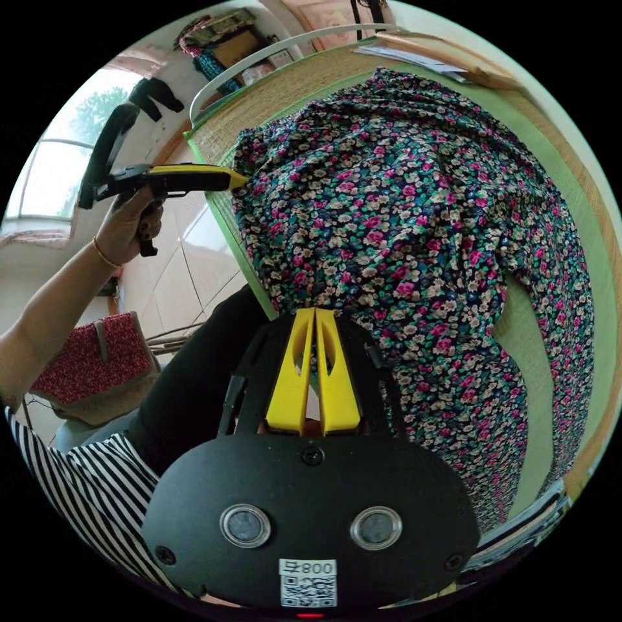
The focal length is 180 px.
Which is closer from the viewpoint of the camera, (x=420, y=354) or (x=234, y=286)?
(x=420, y=354)

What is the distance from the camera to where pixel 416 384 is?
0.526 ft

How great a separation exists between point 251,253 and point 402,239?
0.503 ft

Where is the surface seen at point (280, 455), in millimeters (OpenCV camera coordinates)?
(-9, 40, 45)

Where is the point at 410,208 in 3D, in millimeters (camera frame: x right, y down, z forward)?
(94, -105, 141)

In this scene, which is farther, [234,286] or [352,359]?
[234,286]

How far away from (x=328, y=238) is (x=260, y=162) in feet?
0.466

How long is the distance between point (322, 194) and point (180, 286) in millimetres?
1055

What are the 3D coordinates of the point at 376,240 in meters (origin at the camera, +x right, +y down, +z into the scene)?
(0.060, -0.074, 0.157)

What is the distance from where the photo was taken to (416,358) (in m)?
0.154

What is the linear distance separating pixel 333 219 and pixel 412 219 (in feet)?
0.254

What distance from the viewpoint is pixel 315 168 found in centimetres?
15.9

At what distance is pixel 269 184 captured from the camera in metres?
0.178

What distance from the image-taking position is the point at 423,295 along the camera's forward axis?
0.482 ft

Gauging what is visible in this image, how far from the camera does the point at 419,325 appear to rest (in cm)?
15.1

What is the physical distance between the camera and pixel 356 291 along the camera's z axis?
0.163 metres

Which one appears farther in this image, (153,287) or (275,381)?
(153,287)

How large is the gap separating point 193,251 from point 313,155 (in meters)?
0.939

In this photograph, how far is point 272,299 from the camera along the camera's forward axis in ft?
0.609

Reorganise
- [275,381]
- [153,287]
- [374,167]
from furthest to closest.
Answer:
[153,287], [374,167], [275,381]

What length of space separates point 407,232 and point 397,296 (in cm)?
6.0

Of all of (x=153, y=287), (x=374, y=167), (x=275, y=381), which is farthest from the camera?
(x=153, y=287)

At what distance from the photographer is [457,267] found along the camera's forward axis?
13.3cm
